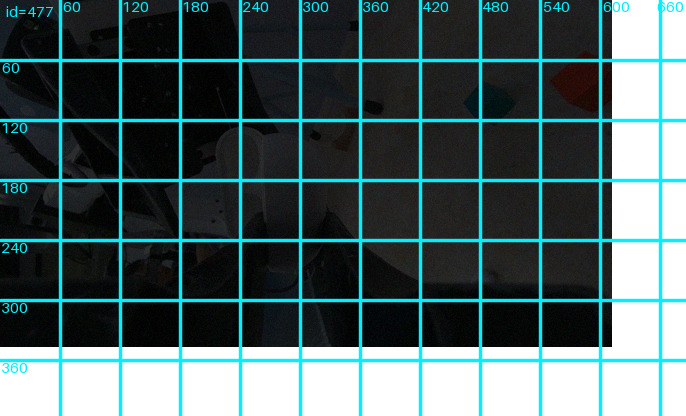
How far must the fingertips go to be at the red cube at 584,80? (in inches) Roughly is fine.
8 in, roughly.
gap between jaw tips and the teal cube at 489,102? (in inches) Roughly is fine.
It measures 8 in.
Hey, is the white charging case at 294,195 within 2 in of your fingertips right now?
Yep
